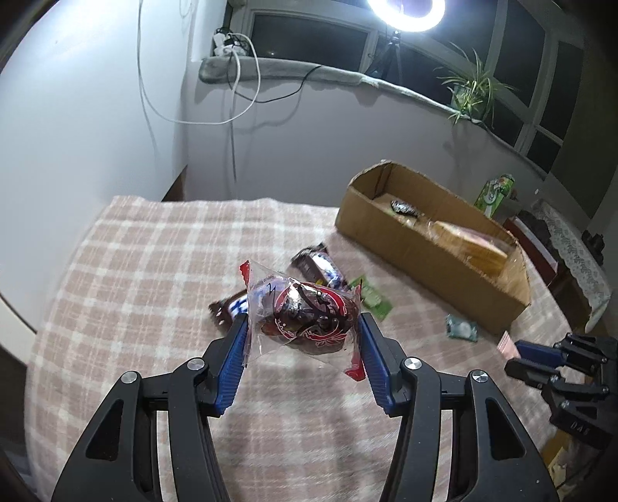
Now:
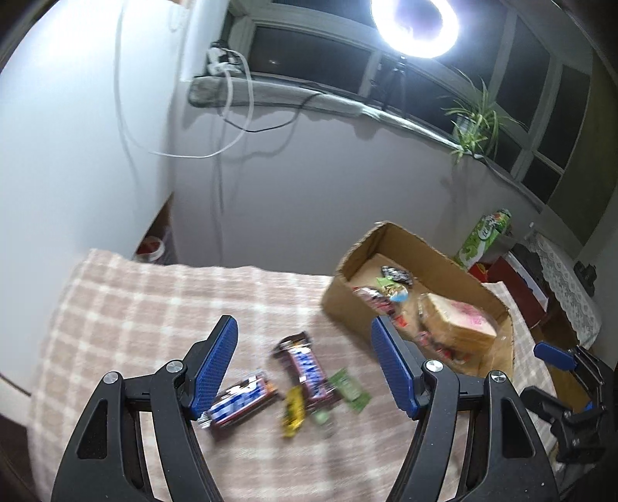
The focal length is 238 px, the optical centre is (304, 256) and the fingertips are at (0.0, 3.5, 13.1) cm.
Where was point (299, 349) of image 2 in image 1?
[318, 253]
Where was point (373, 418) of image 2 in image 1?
[398, 327]
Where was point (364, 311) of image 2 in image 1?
[378, 220]
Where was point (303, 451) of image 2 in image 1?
[327, 358]
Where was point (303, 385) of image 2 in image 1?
[324, 283]
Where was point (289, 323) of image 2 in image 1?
[307, 239]
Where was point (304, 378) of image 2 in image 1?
[325, 278]
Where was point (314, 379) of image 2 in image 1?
[335, 280]
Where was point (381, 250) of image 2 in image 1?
[389, 190]
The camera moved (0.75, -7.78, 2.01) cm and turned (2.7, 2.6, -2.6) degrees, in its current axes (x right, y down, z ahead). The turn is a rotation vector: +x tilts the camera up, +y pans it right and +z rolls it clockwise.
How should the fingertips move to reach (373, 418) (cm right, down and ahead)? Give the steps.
In image 1: (398, 327)
Lens distortion: too large to triangulate
Estimated depth ≈ 18.5 cm
Right of the camera ≈ 6.7 cm
Down from the camera ≈ 15.7 cm
From the fingertips = (right, down, depth) - fingertips = (6.7, 15.7, 18.5) - (0.0, 3.5, 13.1) = (6.7, 12.2, 5.4) cm
Would the fingertips close on that exact spot? no
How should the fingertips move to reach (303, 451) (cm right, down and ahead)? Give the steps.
In image 1: (327, 358)
Lens distortion: too large to triangulate
Estimated depth ≈ 15.2 cm
Right of the camera ≈ -0.1 cm
Down from the camera ≈ 16.6 cm
From the fingertips = (right, down, depth) - fingertips = (-0.1, 16.6, 15.2) - (0.0, 3.5, 13.1) = (-0.1, 13.1, 2.1) cm
Would the fingertips close on that exact spot? no
